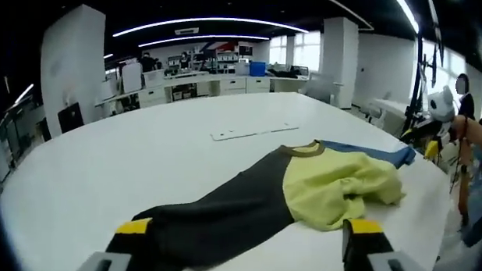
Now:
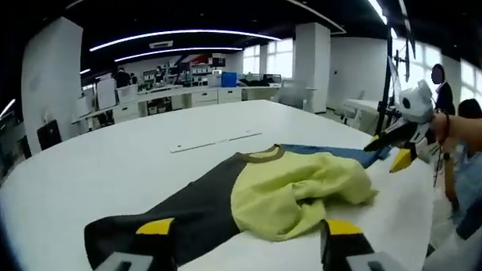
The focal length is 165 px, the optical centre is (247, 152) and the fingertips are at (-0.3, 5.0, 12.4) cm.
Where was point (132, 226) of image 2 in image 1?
[186, 215]
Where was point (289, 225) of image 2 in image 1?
[335, 217]
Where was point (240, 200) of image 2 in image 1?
[292, 192]
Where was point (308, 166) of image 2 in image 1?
[351, 165]
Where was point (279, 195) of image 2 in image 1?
[330, 190]
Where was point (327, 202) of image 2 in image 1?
[365, 199]
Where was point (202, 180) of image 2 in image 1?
[251, 171]
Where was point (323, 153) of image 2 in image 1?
[359, 153]
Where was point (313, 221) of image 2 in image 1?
[355, 215]
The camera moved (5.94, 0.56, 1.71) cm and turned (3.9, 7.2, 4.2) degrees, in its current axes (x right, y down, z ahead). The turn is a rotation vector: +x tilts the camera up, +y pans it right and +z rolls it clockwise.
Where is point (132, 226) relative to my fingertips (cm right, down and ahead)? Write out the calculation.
Same point in image 1: (186, 215)
Lens distortion: too large to triangulate
Depth by eye ≈ 17.6 cm
Right of the camera ≈ -16.5 cm
Down from the camera ≈ 10.5 cm
Offset = (right, down, depth) − fingertips = (-16.5, 10.5, 17.6) − (-0.3, 5.0, 12.4) = (-16.2, 5.5, 5.2) cm
Between the fingers? no
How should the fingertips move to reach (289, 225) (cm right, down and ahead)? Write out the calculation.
Same point in image 1: (335, 217)
Lens distortion: too large to triangulate
Depth by eye ≈ 20.0 cm
Right of the camera ≈ 5.7 cm
Down from the camera ≈ 9.7 cm
Offset = (right, down, depth) − fingertips = (5.7, 9.7, 20.0) − (-0.3, 5.0, 12.4) = (6.0, 4.7, 7.6) cm
Between the fingers? no
